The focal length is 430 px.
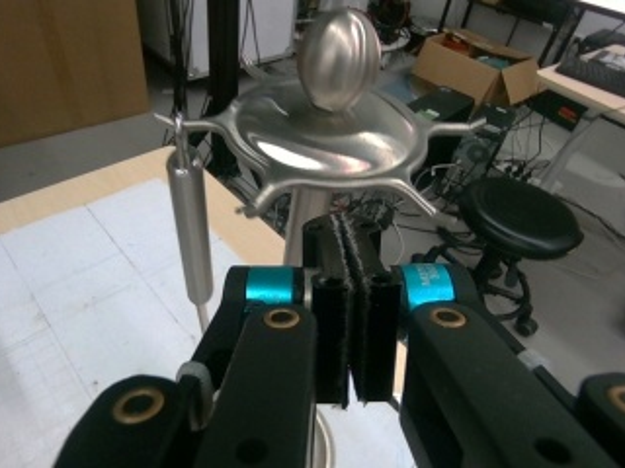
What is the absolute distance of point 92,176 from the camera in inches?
29.08

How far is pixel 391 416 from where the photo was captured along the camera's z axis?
0.49 metres

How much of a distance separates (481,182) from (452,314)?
1252 millimetres

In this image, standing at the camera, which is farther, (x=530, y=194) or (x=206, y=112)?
(x=206, y=112)

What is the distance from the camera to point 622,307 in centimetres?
156.1

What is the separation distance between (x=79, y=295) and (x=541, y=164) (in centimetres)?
214.1

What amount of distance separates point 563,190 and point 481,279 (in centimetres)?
106.3

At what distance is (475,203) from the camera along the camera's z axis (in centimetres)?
115.2

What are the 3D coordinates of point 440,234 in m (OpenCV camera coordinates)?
(0.504, 0.004, 1.703)

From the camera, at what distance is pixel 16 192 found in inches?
60.60

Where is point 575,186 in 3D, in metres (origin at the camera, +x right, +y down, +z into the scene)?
(1.270, -0.232, 2.102)

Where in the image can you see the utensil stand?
(338, 127)

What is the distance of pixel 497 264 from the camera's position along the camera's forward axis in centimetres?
126.9

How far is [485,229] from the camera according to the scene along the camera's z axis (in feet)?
3.63

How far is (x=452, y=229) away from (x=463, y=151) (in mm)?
313

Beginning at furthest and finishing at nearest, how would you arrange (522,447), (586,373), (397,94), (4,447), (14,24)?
(397,94)
(14,24)
(586,373)
(4,447)
(522,447)

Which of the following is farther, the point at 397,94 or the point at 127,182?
the point at 397,94

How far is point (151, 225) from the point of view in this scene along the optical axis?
653mm
